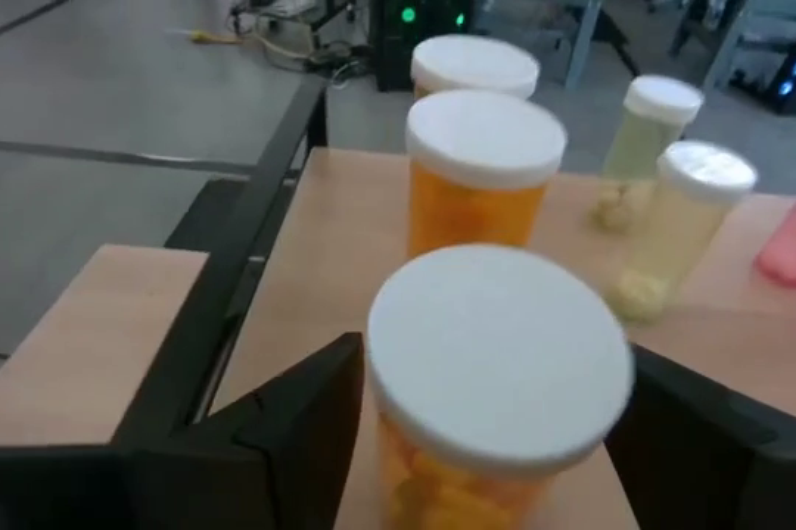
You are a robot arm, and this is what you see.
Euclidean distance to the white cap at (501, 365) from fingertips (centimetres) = 3.2
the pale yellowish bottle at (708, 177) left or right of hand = right
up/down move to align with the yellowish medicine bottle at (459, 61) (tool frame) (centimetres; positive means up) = 6.7
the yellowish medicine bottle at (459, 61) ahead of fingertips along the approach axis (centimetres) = 8.6
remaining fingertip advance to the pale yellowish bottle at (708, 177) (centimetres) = 4.2
